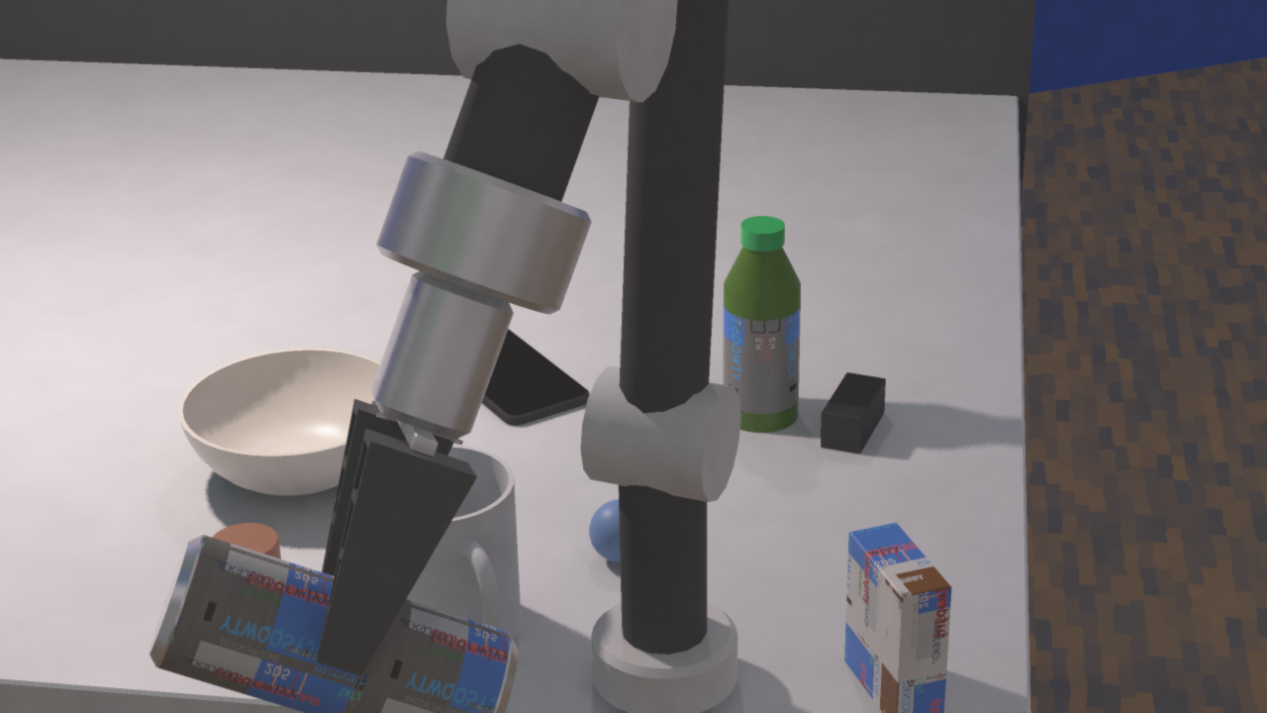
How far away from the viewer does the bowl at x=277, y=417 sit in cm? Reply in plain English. Around 149 centimetres.
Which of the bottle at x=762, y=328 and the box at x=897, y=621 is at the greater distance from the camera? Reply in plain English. That would be the bottle.
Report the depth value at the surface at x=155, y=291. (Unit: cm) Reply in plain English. Around 171 centimetres.
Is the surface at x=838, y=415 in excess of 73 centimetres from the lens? Yes.
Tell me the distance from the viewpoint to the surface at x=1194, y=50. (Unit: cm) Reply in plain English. Looks like 435 centimetres.
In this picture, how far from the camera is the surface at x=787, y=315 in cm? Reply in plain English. It's roughly 146 centimetres from the lens.
